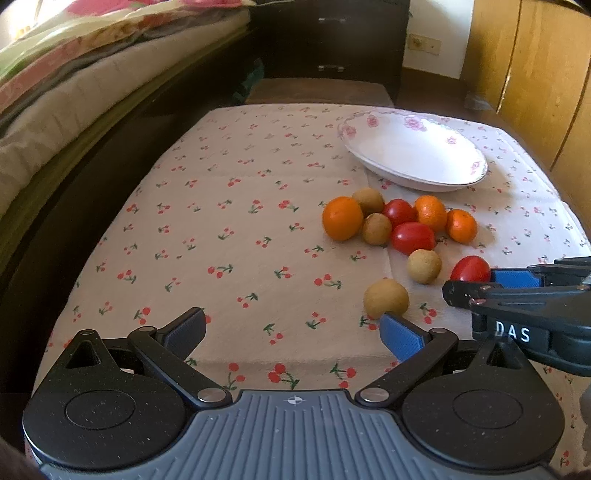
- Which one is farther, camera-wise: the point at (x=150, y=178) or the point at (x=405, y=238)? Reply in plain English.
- In this photo, of the point at (x=150, y=178) and the point at (x=405, y=238), the more distant one is the point at (x=150, y=178).
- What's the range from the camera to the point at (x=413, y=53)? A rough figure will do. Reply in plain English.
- From the viewpoint of this photo, the point at (x=413, y=53) is 105 cm away.
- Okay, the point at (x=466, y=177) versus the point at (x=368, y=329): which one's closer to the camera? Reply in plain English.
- Out of the point at (x=466, y=177) and the point at (x=368, y=329), closest to the camera is the point at (x=368, y=329).
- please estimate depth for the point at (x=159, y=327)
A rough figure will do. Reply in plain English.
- The photo places the point at (x=159, y=327) at a depth of 17 cm.
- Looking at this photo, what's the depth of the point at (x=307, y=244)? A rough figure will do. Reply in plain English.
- From the lens, the point at (x=307, y=244) is about 22 cm away.
